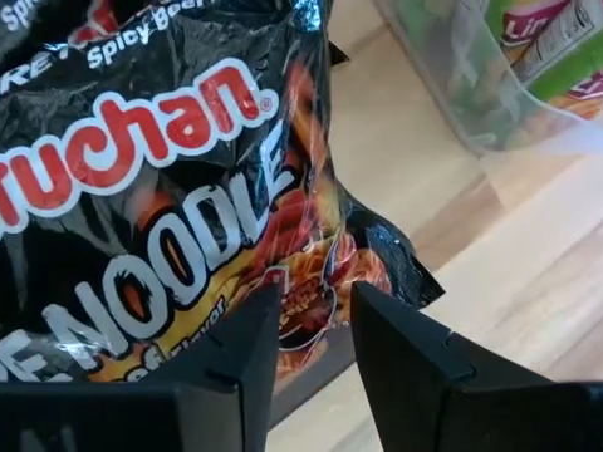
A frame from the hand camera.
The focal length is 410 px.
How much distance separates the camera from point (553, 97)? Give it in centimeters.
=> 19.4
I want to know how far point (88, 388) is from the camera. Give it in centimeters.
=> 3.4
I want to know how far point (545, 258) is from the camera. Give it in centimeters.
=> 24.2
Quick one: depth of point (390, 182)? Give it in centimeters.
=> 21.4
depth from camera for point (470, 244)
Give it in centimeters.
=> 22.9
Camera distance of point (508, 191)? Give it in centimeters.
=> 23.3
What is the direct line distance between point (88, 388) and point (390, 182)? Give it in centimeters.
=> 19.5
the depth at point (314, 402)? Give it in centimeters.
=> 21.0
